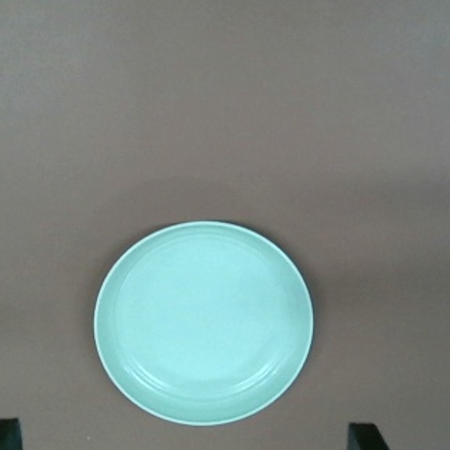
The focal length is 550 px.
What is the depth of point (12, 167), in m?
0.486
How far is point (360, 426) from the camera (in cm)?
14.8
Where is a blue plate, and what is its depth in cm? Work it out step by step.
Position in the image: (202, 323)
Edge pixels: (95, 323), (312, 323)
Size in the image = 312 - 95 = 217 px
Actual size ~ 19.7 cm
Distance = focal length * actual size / size in the image = 550 * 19.7 / 217 = 49.9 cm
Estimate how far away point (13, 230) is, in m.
0.500
